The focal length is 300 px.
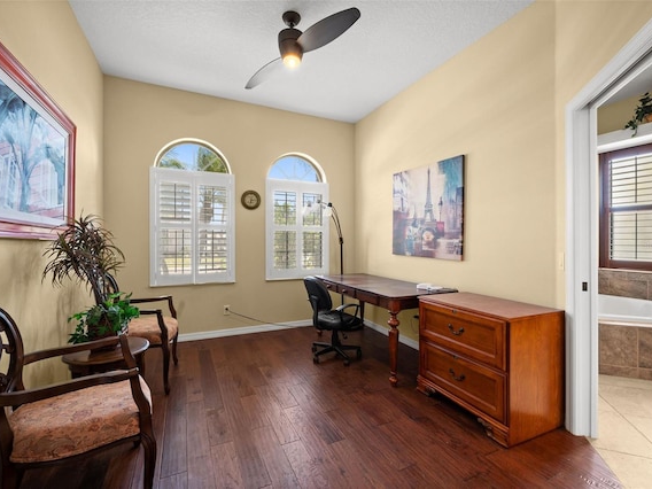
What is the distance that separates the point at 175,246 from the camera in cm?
357

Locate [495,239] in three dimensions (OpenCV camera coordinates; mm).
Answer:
(1443, -43, 2599)

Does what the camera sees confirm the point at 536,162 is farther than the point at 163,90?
No

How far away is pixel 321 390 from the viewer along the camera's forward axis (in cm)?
248

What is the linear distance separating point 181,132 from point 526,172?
3.61 m

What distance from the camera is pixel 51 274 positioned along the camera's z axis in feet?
6.39

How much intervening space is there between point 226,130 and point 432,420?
12.4 ft

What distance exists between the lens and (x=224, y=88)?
3530mm

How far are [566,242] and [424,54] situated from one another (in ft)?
7.07

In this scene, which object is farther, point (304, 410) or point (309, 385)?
point (309, 385)

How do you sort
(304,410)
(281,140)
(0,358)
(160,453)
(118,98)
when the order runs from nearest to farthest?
(0,358), (160,453), (304,410), (118,98), (281,140)

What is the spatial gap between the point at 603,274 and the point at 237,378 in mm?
4263

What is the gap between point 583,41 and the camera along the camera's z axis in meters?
1.85

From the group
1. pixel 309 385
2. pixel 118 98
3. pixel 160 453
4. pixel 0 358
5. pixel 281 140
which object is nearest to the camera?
pixel 0 358

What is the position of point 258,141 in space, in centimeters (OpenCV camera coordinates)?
(-91, -138, 398)

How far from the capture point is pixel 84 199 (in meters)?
2.60

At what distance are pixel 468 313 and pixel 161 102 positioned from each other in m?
3.90

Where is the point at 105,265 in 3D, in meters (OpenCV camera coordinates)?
(-1.62, 0.16, 2.12)

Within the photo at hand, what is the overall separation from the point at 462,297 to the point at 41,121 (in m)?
3.18

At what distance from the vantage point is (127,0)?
219 centimetres

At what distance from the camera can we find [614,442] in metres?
1.90

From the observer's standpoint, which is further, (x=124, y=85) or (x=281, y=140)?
(x=281, y=140)

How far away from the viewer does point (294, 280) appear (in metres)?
4.23
